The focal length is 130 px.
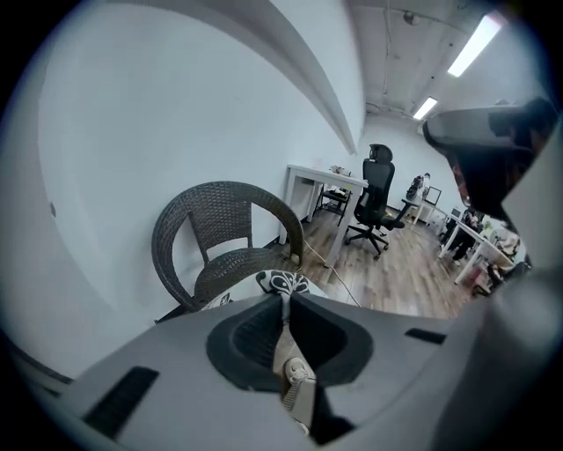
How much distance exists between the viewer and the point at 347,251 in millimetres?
1430

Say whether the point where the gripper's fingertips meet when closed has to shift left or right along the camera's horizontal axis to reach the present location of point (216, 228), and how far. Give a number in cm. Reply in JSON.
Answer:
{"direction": "left", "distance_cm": 29.9}

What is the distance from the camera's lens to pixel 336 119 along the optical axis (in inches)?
57.72

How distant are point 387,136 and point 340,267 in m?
4.972

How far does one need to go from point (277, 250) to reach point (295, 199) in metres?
0.534

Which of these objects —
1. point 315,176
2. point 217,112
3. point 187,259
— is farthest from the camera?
point 315,176

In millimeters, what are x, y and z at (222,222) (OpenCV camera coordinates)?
(-273, -14, 551)

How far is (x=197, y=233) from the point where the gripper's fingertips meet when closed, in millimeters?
501

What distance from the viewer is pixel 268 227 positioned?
111.0cm

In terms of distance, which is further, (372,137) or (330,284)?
(372,137)

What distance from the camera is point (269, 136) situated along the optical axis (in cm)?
71.5

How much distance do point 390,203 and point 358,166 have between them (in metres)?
1.747

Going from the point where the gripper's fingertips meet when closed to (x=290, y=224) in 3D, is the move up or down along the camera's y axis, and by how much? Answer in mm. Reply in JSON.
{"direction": "up", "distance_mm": 60}

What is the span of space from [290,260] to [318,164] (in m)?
0.950

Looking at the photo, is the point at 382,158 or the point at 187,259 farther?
the point at 382,158

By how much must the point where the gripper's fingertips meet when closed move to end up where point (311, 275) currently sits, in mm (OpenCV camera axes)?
(224, 363, 948)

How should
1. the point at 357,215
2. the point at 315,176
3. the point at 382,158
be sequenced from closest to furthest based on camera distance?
the point at 315,176
the point at 382,158
the point at 357,215

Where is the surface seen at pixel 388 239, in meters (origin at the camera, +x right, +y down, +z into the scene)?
(1.737, 0.227, 1.873)

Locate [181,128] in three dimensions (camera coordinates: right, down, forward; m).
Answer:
(-0.358, -0.341, 0.331)

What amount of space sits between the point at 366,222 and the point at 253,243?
49.79 inches

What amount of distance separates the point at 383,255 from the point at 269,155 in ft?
5.693

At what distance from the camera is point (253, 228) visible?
93.5 centimetres

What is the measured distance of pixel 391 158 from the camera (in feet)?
3.254

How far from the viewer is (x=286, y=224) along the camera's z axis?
621 mm

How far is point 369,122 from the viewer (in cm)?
340.2

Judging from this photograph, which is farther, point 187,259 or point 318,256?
point 318,256

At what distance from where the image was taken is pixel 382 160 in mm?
1078
